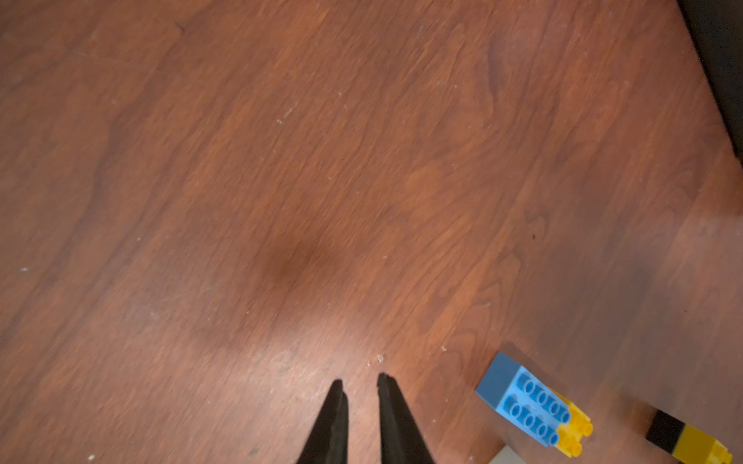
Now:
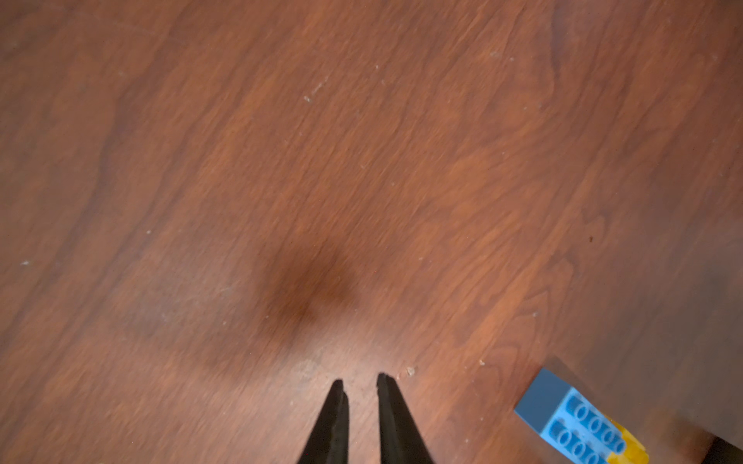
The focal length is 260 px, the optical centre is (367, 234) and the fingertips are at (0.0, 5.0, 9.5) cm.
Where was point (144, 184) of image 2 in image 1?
[135, 197]
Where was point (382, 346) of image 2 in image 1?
[353, 336]
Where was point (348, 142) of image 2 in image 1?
[316, 157]
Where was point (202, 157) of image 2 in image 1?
[187, 172]
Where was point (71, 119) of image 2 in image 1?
[69, 142]
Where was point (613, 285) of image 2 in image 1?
[555, 276]
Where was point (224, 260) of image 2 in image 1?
[208, 262]
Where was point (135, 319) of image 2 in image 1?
[126, 317]
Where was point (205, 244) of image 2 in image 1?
[190, 248]
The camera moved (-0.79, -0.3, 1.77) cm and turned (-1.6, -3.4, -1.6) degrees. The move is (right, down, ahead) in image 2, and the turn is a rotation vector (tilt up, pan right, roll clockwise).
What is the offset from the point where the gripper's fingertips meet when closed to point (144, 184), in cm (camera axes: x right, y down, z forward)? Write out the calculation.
Match in image 1: (135, 197)
Lens distortion: small
With the camera's turn undone = (135, 197) rotated by (1.6, 3.4, 1.6) degrees = (162, 186)
Parallax in x = 162 - 144 = 18 px
Pixels from centre = 162 - 367 = -205 px
Depth = (focal length * move right - pixels from centre * move ahead) / parallax = (260 * (-0.79) - (-205) * 1.77) / 18 = (-205.4 - (-362.85)) / 18 = 157.45 / 18 = 8.7 cm
Right of the camera = (x - centre x) * depth / focal length = (144 - 367) * 8.7 / 260 = -7.5 cm
Down from the camera = (y - centre y) * depth / focal length = (184 - 234) * 8.7 / 260 = -1.7 cm
From the fingertips = (right, down, depth) - fingertips = (-7.5, -1.7, 8.7) - (0.0, 5.0, 9.5) = (-7.5, -6.7, -0.8) cm
Between the fingers? no
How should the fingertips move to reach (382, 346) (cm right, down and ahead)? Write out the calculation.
Match in image 1: (353, 336)
Lens distortion: small
With the camera's turn undone = (353, 336) rotated by (1.6, 3.4, 1.6) degrees = (366, 327)
Parallax in y = 327 - 346 = -19 px
Pixels from centre = 327 - 234 = 93 px
Depth = (focal length * move down - pixels from centre * move ahead) / parallax = (260 * (-0.3) - 93 * 1.77) / (-19) = (-78 - 164.61) / (-19) = -242.61 / (-19) = 12.8 cm
Right of the camera: about 0.7 cm
Down from the camera: about 5.1 cm
From the fingertips = (right, down, depth) - fingertips = (0.7, 5.1, 12.8) - (0.0, 5.0, 9.5) = (0.7, 0.1, 3.3) cm
Between the fingers? no
